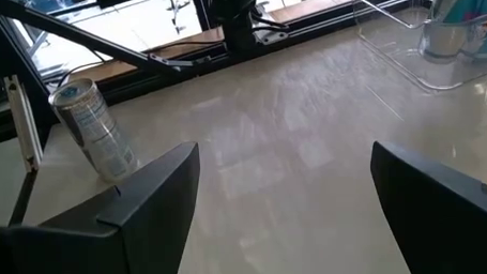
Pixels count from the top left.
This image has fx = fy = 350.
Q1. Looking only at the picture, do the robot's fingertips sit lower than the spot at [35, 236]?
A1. No.

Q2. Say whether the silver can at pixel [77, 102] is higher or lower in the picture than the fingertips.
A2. Higher.

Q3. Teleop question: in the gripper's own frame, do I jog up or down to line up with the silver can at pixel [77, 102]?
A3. Down.

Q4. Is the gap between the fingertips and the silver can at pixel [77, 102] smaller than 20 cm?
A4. No.

